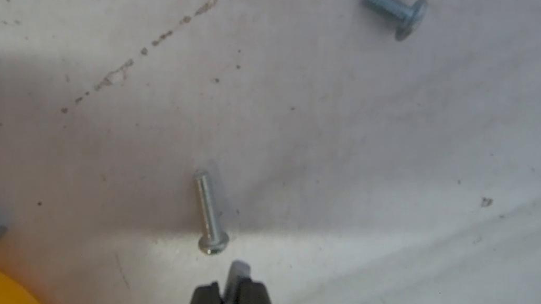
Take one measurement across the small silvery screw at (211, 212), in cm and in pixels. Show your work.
True span ~ 2.4 cm
Opposite edges: (209, 177), (214, 253)
Span in pixels = sqrt((214 - 209)**2 + (253 - 177)**2) = 76 px
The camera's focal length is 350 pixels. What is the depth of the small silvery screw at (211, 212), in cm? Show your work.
Depth = focal length * true span / span in pixels = 350 * 2.4 / 76 = 11.1 cm
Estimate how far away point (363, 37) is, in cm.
10.4
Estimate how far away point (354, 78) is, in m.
0.11
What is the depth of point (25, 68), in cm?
10.3
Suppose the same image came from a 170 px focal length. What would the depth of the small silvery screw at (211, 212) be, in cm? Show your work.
Depth = focal length * true span / span in pixels = 170 * 2.4 / 76 = 5.4 cm
